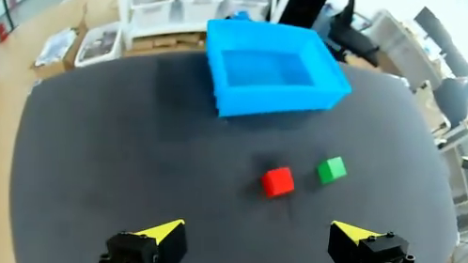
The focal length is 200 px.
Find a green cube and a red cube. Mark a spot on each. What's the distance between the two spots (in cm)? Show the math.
Green cube: pixel (331, 169), depth ≈ 28.3 cm
Red cube: pixel (277, 181), depth ≈ 25.0 cm
Gap in the image plane ≈ 8.6 cm
Depth gap = 28.3 − 25.0 = 3.3 cm
Straight-line distance = √(gap in the image plane² + depth gap²) = √(8.6² + 3.3²) = 9.2 cm
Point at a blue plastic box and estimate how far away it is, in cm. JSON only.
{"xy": [269, 67], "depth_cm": 36.4}
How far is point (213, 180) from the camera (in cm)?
25.5
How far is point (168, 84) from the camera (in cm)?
28.9
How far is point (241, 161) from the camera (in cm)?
27.8
